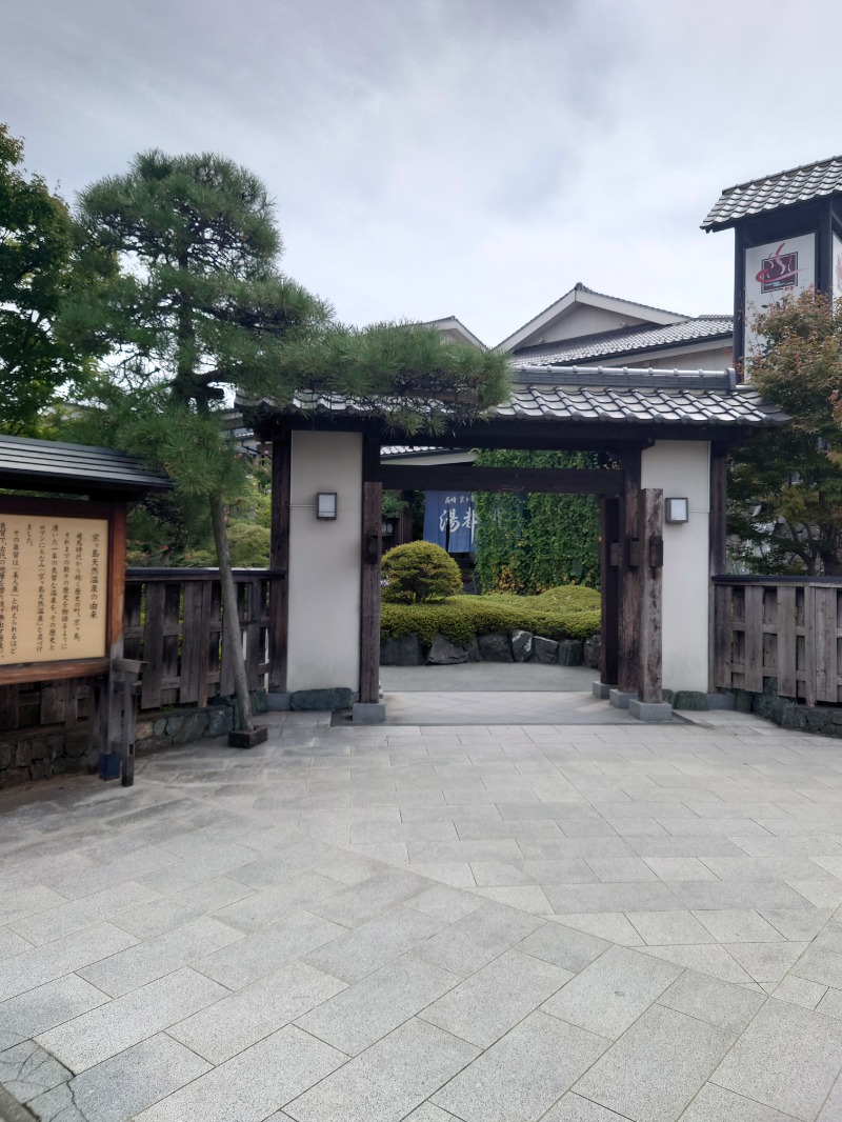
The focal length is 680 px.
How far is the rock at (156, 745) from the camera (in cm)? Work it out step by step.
Endpoints: (135, 749), (171, 740)
Physical size ~ 31.8 cm
Size in pixels = sqrt((171 - 135)**2 + (749 - 740)**2) = 37 px
Depth = focal length * physical size / size in pixels = 680 * 31.8 / 37 = 584.4 cm
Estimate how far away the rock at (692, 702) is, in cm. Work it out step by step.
Endpoints: (671, 699), (707, 702)
Physical size ~ 42.1 cm
Size in pixels = sqrt((707 - 671)**2 + (702 - 699)**2) = 36 px
Depth = focal length * physical size / size in pixels = 680 * 42.1 / 36 = 795.2 cm
